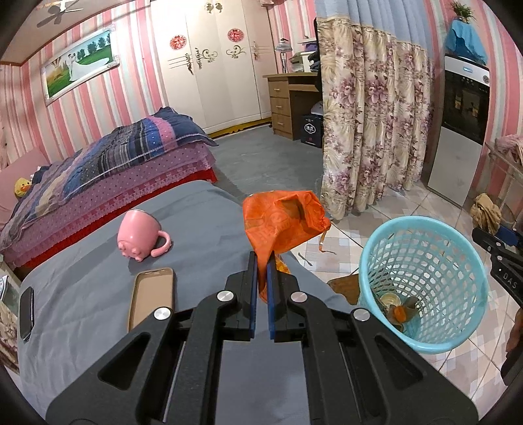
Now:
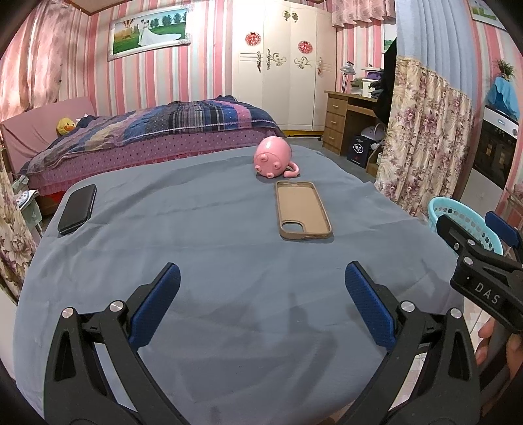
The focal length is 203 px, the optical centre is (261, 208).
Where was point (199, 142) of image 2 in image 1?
[131, 178]
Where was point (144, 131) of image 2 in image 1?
[80, 183]
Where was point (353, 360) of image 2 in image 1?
out of view
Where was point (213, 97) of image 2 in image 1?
[154, 111]
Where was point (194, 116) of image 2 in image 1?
[119, 153]
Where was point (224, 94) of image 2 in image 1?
[164, 105]
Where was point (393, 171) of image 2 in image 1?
[340, 160]
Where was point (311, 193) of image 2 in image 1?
[170, 284]
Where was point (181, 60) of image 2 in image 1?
[114, 84]
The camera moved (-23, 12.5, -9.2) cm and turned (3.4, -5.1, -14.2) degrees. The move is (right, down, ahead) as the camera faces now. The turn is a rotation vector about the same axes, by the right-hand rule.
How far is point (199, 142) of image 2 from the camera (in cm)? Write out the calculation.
In image 1: (131, 178)
Lens distortion: too large to triangulate
Estimated depth ≈ 116.6 cm
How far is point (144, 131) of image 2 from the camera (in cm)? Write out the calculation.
In image 1: (80, 183)
Lens distortion: too large to triangulate
Estimated depth ≈ 104.2 cm
